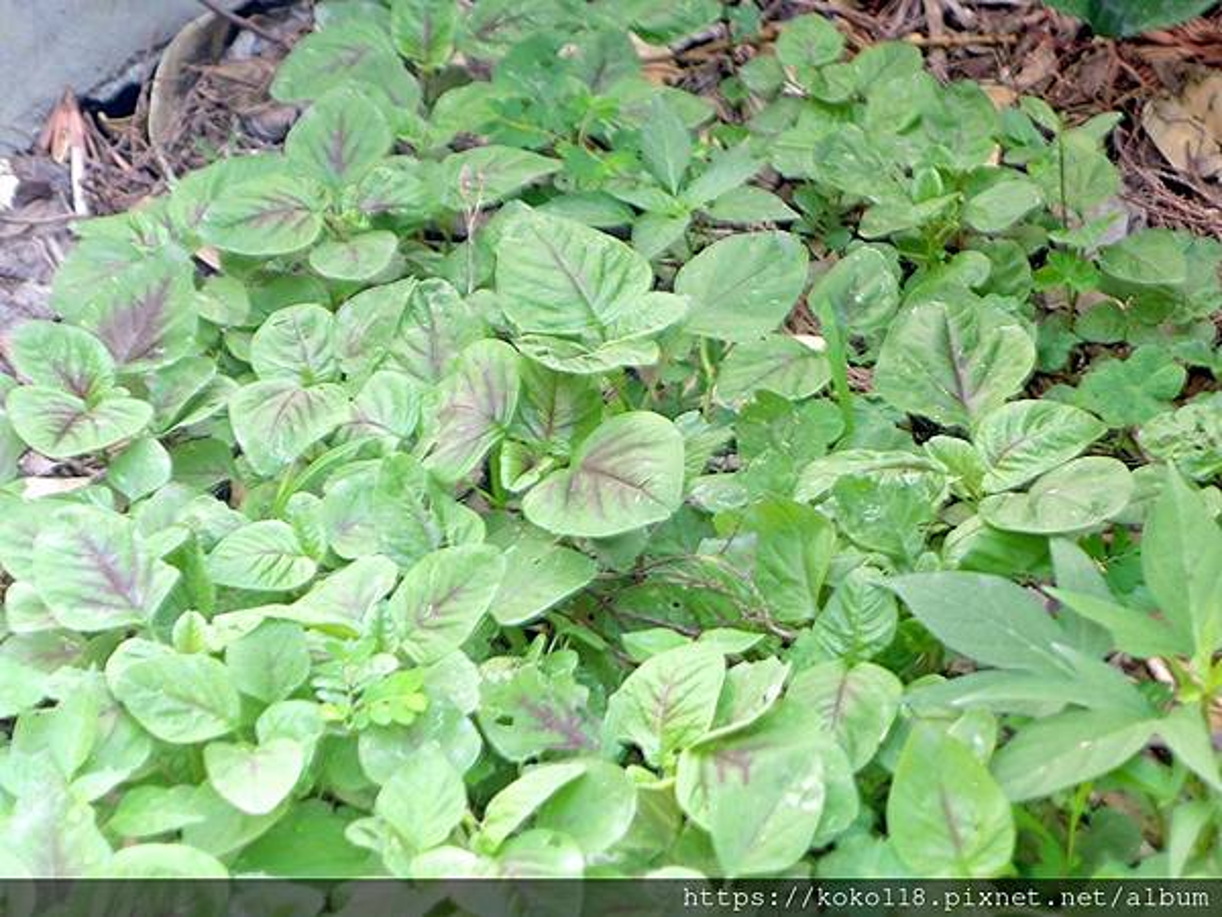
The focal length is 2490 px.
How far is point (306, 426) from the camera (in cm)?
93.2
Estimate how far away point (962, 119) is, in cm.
110.5
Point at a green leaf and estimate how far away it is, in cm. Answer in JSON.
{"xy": [984, 618], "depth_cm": 81.1}
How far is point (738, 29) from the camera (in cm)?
122.0
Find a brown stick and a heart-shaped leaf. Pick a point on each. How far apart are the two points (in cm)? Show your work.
Brown stick: at (960, 39), depth ≈ 124.4 cm
Heart-shaped leaf: at (614, 479), depth ≈ 88.7 cm
Offset across the image ≈ 27.8 cm
Depth offset = 124.4 - 88.7 = 35.7 cm
Total distance = sqrt(offset across the image^2 + depth offset^2) = sqrt(27.8^2 + 35.7^2) = 45.2 cm
